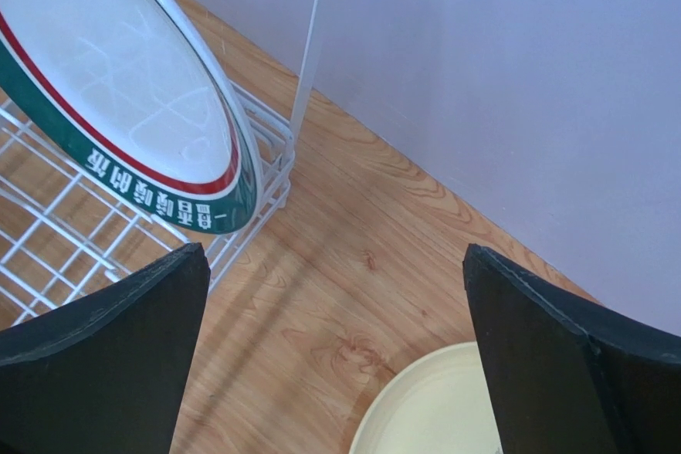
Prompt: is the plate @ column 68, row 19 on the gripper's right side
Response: nope

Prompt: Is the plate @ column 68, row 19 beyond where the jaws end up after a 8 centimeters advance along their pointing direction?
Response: yep

